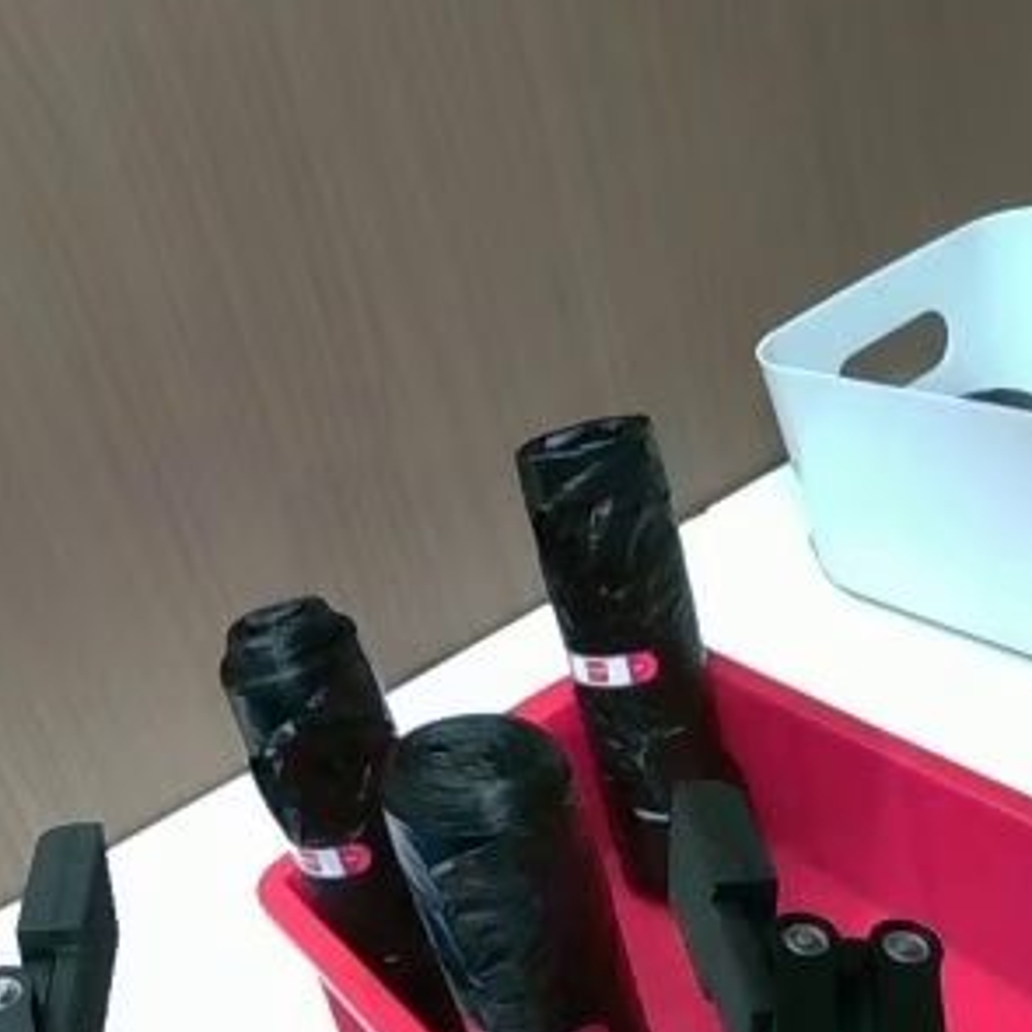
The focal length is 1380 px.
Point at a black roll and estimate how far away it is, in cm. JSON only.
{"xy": [481, 792], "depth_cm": 29.2}
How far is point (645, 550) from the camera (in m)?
0.432
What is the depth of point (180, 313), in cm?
56.8
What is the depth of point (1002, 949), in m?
0.388
